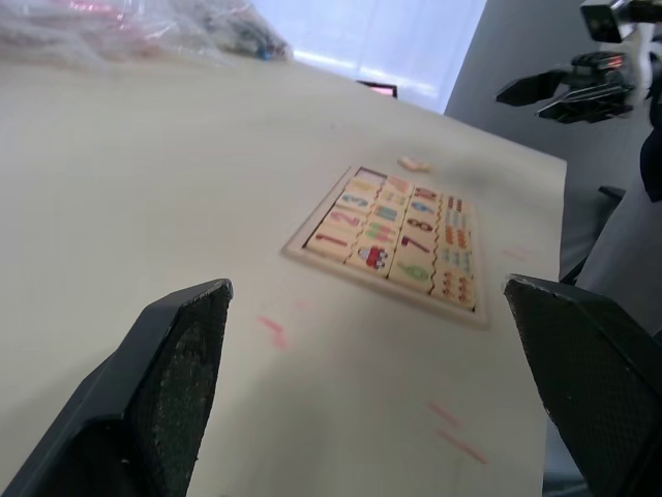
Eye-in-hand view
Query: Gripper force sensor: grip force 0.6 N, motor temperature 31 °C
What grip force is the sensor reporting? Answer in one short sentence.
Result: The grip force is 0.6 N.
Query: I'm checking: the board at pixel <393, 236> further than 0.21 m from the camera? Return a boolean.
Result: True
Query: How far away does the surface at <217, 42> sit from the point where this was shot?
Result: About 0.753 m.
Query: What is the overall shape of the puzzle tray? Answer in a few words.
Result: A flat rectangle
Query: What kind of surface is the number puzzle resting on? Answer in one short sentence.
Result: It is resting on a pale, cream-coloured tabletop.
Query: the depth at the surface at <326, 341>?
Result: About 0.188 m.
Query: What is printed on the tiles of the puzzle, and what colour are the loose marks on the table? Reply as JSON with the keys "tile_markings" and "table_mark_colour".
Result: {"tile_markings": "numbers and small pictures", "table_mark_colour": "red"}
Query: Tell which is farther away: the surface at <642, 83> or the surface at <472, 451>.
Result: The surface at <642, 83>.
